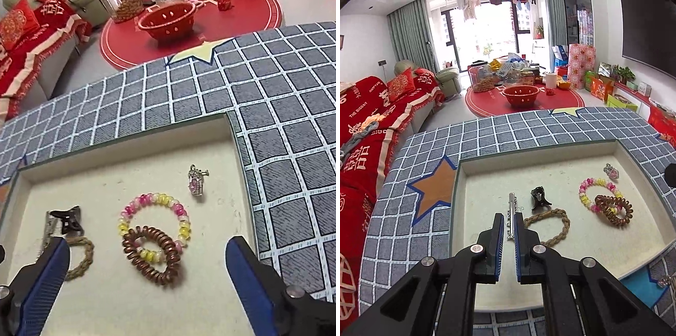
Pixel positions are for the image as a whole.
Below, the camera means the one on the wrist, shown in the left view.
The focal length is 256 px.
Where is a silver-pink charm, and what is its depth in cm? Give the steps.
Pixel: (198, 180)
Edge pixels: (191, 194), (200, 169)
Apparent size = √((200 - 191)² + (194 - 169)²) = 27 px
Real size ≈ 2.4 cm
Distance from the camera = focal length × real size / apparent size = 256 × 2.4 / 27 = 22.8 cm
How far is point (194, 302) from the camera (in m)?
0.181
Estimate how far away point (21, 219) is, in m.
0.319
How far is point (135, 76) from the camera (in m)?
0.409
